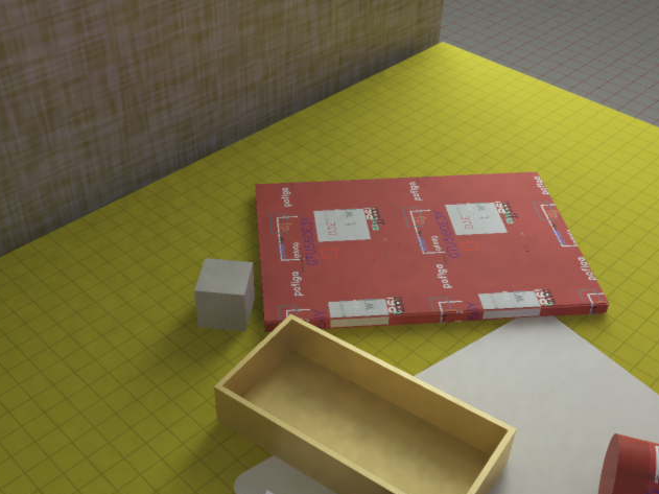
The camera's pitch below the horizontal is 39 degrees.
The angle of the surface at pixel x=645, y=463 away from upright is 81 degrees.
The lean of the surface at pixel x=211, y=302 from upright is 0 degrees.
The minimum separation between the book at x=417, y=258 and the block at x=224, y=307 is 0.006 metres.
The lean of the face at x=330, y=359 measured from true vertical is 0 degrees.
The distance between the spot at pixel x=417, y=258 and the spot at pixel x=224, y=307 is 0.149 metres.
